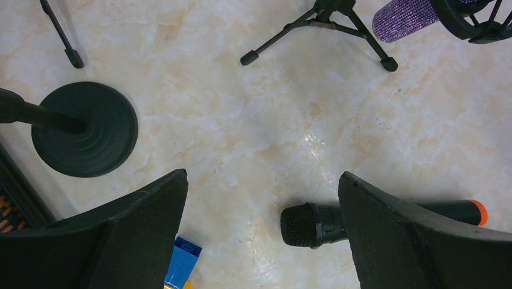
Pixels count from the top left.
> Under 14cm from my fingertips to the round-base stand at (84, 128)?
No.
